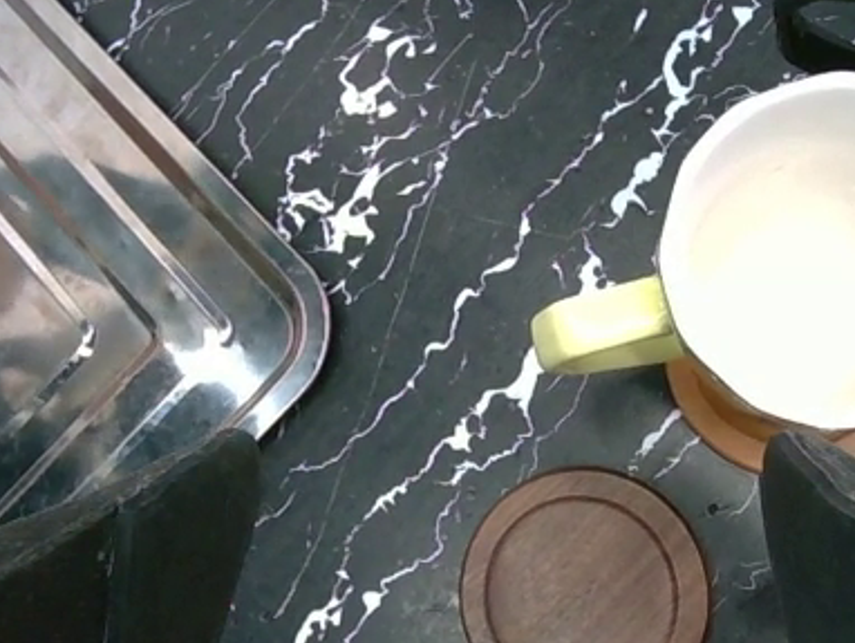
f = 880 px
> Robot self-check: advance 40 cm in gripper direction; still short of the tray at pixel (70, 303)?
no
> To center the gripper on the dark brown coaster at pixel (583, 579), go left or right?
right
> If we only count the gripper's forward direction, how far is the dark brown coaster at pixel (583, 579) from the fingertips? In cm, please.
5.3 cm
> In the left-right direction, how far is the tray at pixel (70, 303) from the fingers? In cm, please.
left: 19.4 cm
